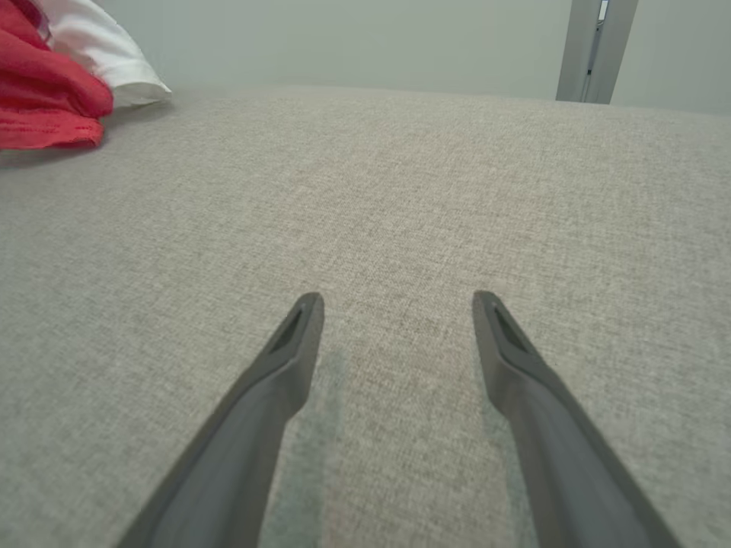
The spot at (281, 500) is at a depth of 0.09 meters.
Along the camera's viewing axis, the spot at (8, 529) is 0.10 meters out.
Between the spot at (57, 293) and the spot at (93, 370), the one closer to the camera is the spot at (93, 370).
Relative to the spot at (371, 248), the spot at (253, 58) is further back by 0.53 meters.
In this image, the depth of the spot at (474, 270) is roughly 0.13 meters.
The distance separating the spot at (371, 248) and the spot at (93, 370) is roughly 0.10 meters.
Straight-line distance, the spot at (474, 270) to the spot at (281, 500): 0.09 meters.
